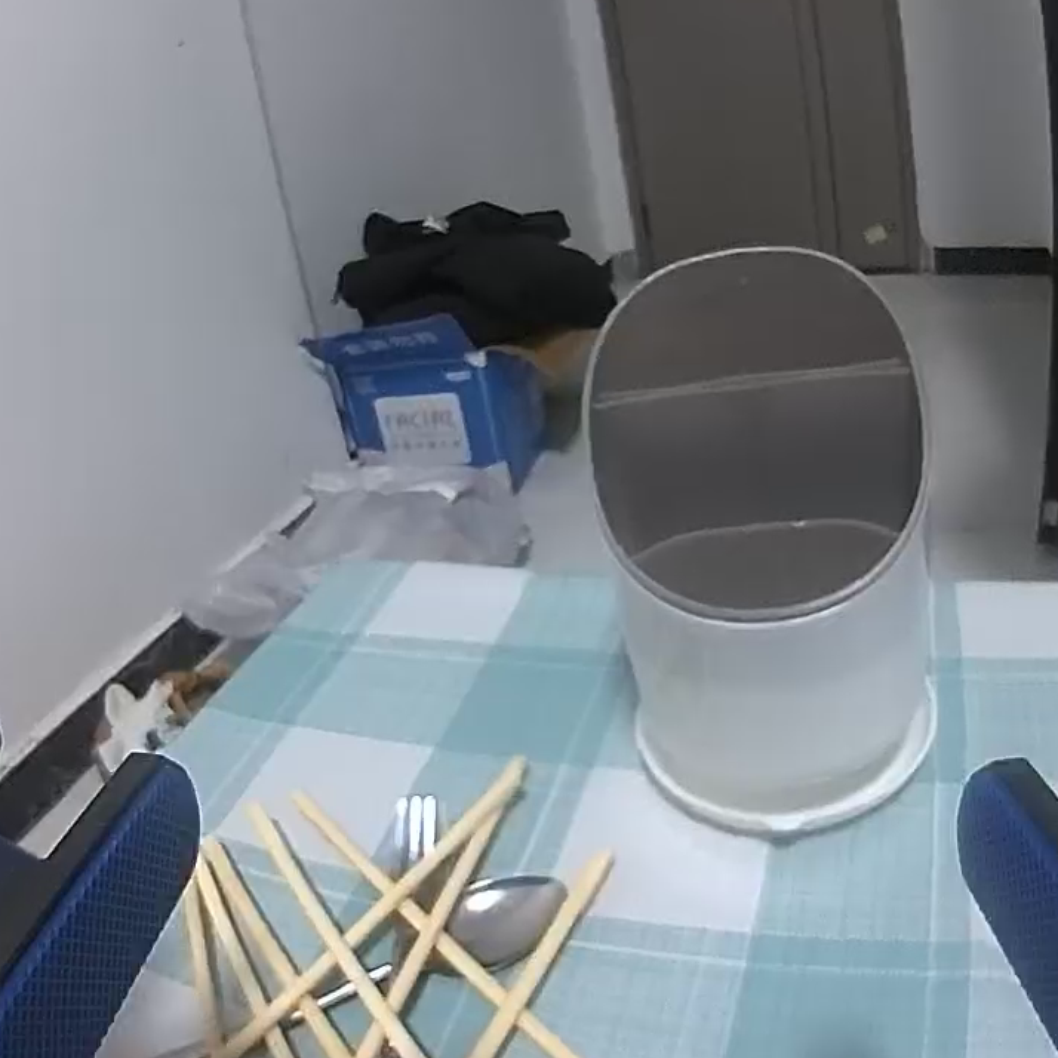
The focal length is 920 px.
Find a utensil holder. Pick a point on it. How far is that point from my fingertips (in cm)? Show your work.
Where the fingertips would meet: at (593, 755), depth ≈ 12.9 cm
Utensil holder: at (775, 657), depth ≈ 28.1 cm
Forward = object depth − fingertip depth = 28.1 − 12.9 = 15.2 cm
Right of the fingertips ≈ 5.9 cm
Down from the fingertips ≈ 1.2 cm
Straight-line distance = √(forward² + right² + down²) = √(15.2² + 5.9² + 1.2²) = 16.3 cm
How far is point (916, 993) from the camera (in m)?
0.23
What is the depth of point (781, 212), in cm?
253.2
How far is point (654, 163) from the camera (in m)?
2.60
